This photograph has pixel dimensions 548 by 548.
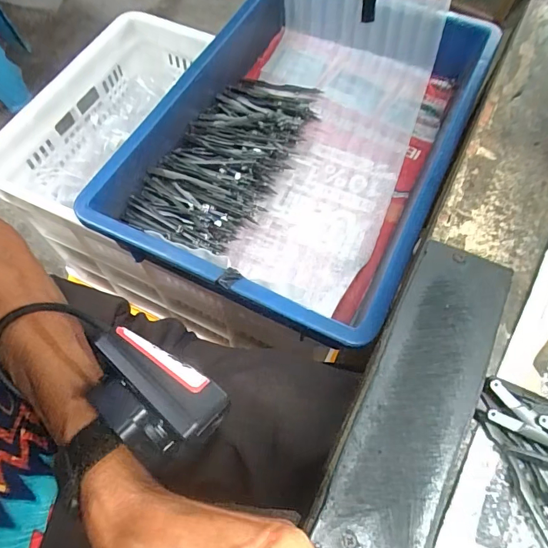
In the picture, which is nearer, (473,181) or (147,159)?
(473,181)

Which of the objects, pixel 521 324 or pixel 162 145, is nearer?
pixel 521 324

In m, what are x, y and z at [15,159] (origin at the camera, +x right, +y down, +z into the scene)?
(-0.340, -0.151, 0.537)

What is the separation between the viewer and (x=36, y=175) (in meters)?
0.55

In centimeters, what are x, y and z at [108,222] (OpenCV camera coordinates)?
(-14.5, -4.5, 36.1)

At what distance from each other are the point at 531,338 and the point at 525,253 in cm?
6.7

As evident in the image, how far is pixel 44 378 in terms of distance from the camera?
0.21 m

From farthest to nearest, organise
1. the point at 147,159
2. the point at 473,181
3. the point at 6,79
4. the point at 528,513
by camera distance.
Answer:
1. the point at 6,79
2. the point at 147,159
3. the point at 473,181
4. the point at 528,513

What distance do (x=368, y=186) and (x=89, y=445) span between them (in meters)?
0.38

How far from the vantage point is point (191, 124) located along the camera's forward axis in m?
0.46

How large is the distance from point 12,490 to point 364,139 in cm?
46.5

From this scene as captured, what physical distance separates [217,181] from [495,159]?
0.801 ft

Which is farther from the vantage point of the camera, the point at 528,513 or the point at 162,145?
the point at 162,145

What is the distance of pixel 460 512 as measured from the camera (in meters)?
0.23

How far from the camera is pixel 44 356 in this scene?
22.0cm

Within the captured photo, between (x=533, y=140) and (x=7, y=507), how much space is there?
1.508ft

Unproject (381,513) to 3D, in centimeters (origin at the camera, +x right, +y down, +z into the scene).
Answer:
(5.7, 12.9, 22.5)

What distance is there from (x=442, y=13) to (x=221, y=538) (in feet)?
1.79

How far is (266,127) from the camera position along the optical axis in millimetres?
462

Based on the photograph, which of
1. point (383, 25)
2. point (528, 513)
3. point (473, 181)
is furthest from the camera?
point (383, 25)

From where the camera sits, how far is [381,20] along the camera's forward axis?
1.672 feet

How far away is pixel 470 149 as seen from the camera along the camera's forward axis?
352mm

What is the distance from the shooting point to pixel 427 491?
0.23m
